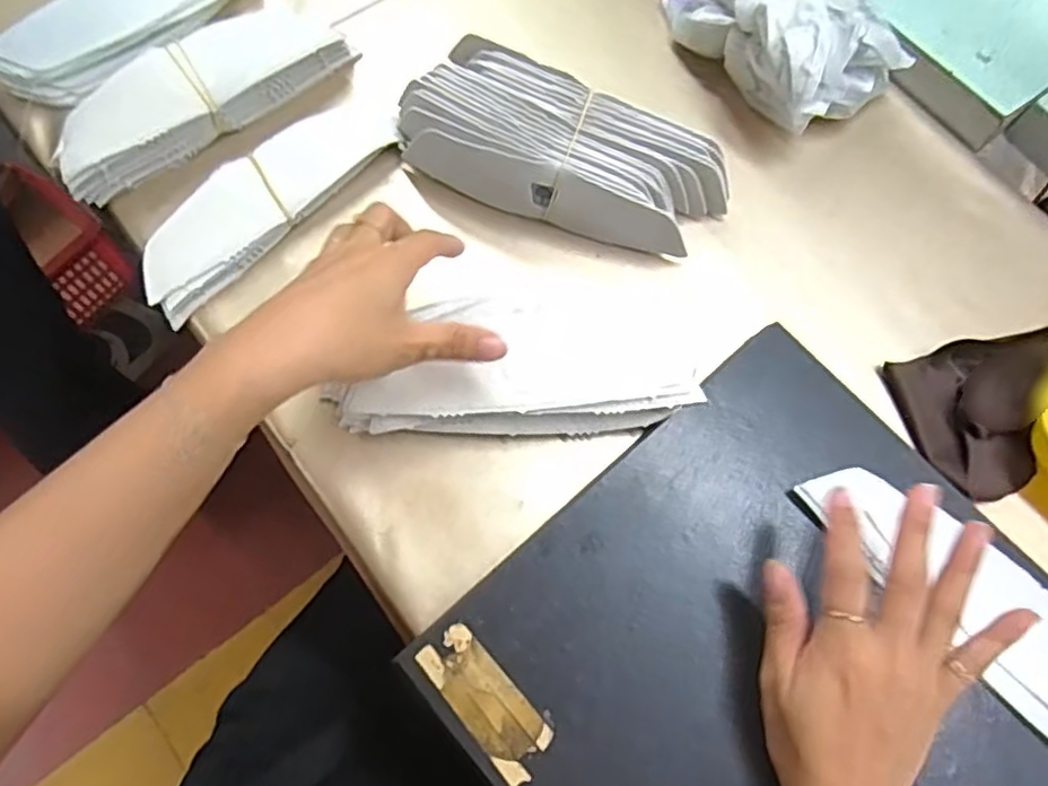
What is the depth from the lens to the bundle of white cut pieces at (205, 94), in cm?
49.2
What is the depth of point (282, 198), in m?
0.471
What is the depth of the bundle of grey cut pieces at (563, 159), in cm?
48.2
